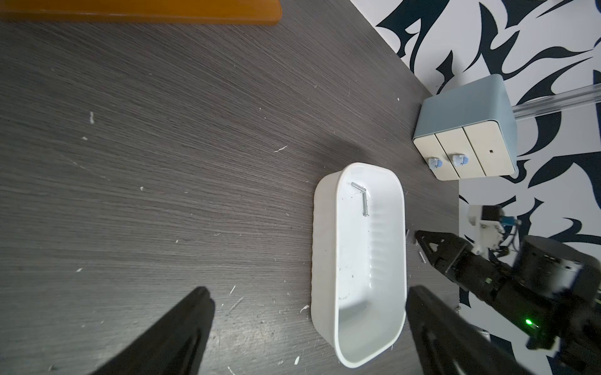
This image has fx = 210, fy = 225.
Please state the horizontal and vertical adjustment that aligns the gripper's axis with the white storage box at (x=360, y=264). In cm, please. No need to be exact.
Right 10 cm and down 20 cm.
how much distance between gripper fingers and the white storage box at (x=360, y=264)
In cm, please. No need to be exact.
30 cm.
